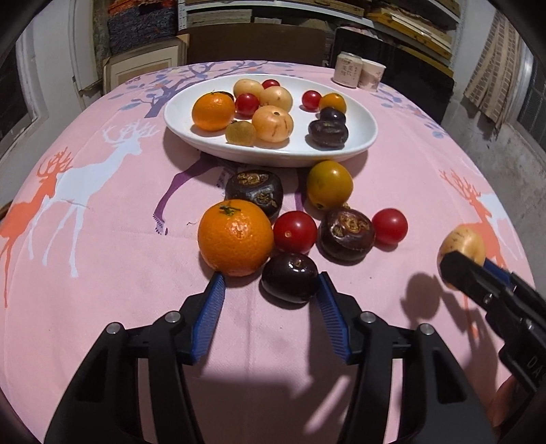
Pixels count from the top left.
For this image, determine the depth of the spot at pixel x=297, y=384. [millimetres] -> It's about 92 millimetres away.
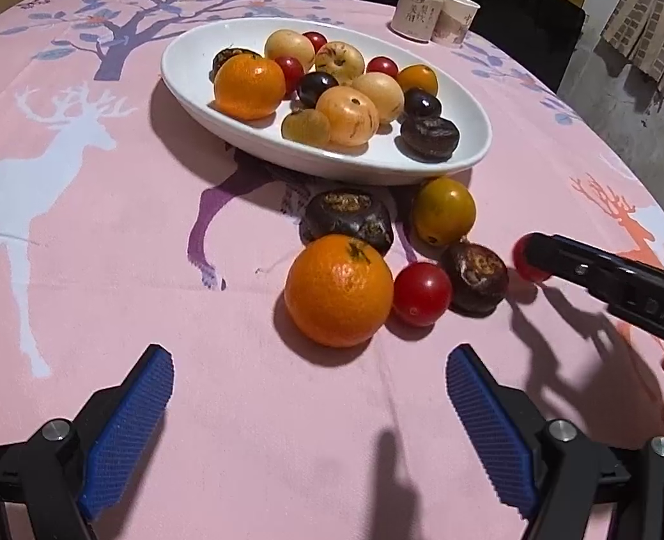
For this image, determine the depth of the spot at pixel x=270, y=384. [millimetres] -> It's about 150 millimetres away.
